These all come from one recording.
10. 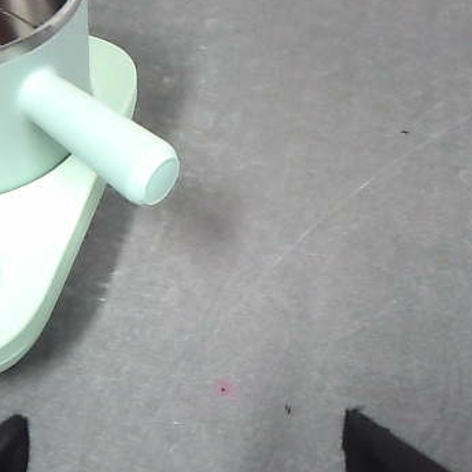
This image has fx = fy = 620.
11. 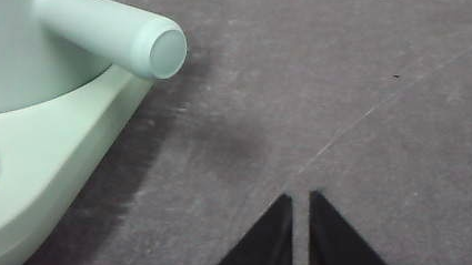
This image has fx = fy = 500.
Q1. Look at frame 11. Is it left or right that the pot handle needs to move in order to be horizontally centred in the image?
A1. right

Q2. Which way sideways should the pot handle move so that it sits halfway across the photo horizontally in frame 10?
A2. right

